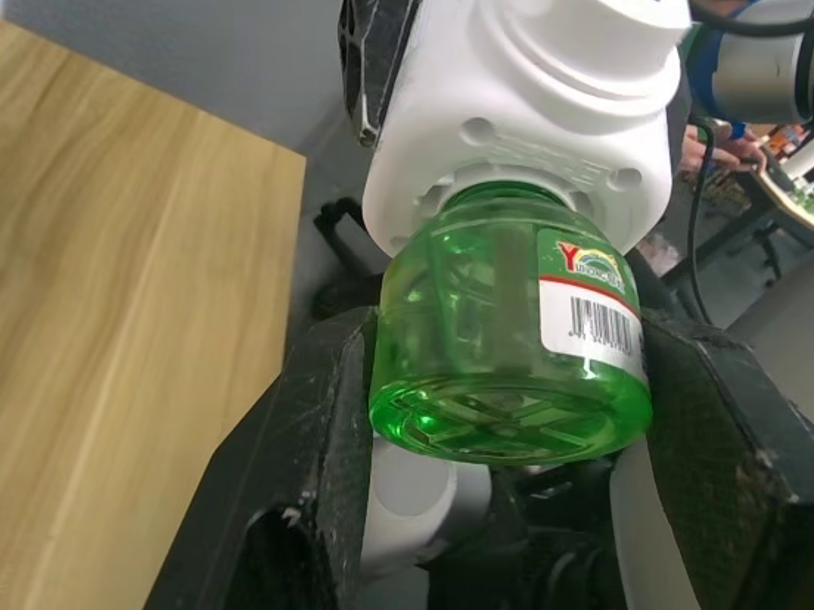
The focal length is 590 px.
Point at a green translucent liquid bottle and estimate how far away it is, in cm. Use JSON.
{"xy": [510, 344], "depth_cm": 7.4}
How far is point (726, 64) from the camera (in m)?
0.32
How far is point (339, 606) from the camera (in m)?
0.07
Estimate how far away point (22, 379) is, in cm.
27.2
